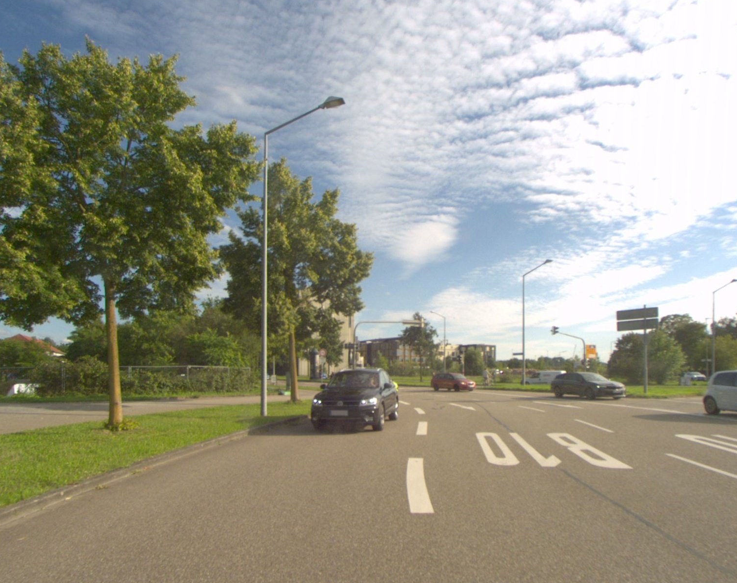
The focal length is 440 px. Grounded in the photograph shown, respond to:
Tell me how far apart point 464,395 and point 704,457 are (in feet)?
71.8

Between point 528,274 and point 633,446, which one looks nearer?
point 633,446

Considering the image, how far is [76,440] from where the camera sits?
9157 millimetres

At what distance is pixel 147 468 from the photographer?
6.81 metres

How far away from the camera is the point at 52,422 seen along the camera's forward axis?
12433 millimetres

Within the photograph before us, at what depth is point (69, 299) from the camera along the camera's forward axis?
839 cm

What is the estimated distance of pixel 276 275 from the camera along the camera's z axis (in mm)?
18196

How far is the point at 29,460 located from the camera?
24.5 feet

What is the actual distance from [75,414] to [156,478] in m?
10.5

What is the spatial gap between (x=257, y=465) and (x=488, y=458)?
4.30 metres

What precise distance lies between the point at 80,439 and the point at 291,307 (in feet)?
36.4

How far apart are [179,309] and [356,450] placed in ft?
23.5

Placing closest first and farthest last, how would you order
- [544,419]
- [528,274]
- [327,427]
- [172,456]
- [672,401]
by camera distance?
[172,456]
[327,427]
[544,419]
[672,401]
[528,274]

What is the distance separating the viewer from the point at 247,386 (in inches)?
1293

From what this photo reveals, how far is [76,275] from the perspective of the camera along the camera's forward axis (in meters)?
10.1

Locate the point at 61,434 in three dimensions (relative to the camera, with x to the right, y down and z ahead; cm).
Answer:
(-761, 349, 1029)

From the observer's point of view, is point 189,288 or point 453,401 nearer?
point 189,288

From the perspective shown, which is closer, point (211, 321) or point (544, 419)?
point (544, 419)

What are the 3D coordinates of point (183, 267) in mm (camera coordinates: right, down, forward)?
(-4537, -532, 10974)

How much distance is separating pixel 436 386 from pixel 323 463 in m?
29.7

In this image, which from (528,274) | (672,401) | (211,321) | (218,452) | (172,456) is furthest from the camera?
(211,321)

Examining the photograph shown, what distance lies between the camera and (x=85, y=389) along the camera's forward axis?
24.5 m

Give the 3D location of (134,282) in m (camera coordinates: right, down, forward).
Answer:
(-5.49, -0.17, 10.42)
